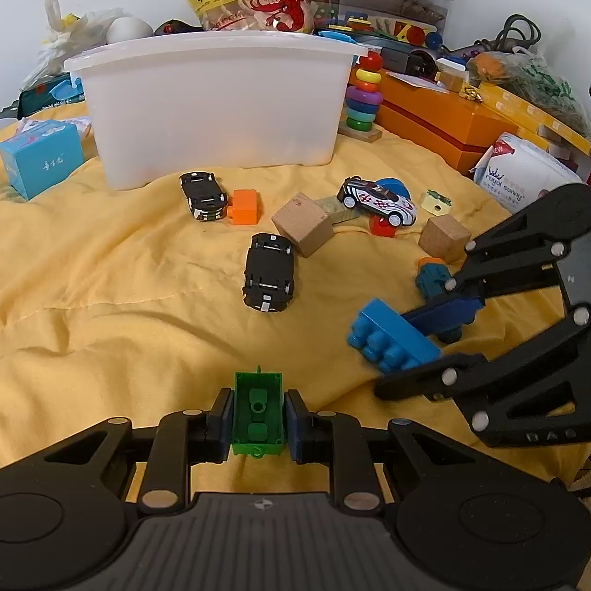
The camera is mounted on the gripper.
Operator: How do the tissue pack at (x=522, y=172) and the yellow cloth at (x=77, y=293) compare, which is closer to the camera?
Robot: the yellow cloth
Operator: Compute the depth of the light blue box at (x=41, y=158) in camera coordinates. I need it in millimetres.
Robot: 281 mm
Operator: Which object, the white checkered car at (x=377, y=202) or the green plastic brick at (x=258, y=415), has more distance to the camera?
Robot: the white checkered car
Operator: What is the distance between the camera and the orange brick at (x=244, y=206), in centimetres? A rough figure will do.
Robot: 26 cm
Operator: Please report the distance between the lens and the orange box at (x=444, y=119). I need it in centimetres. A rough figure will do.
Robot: 35 cm
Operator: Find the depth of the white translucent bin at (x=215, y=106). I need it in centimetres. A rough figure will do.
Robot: 26 cm
